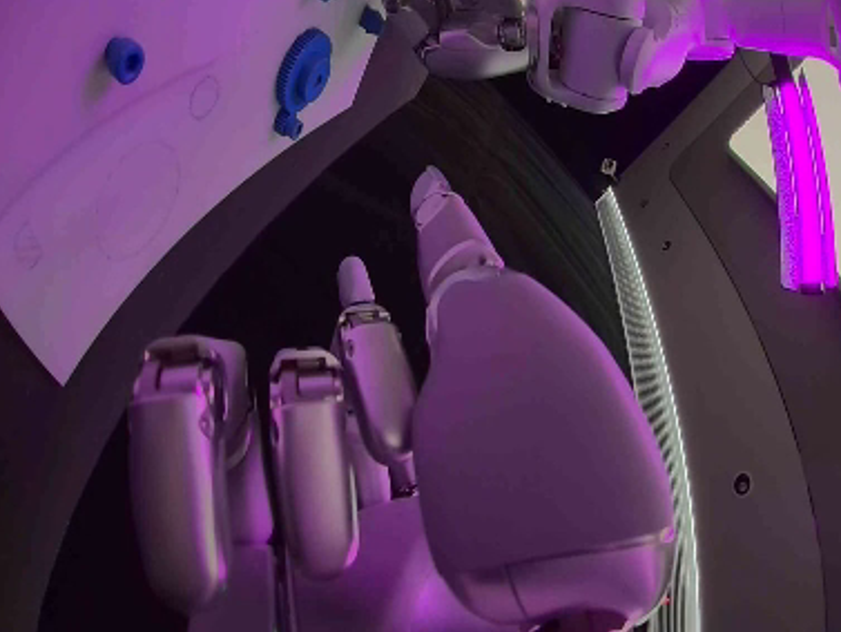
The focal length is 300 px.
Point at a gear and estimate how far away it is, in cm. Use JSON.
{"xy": [302, 77], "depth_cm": 19.8}
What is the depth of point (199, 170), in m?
0.16
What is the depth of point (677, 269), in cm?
161.3
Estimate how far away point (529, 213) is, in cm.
157.7
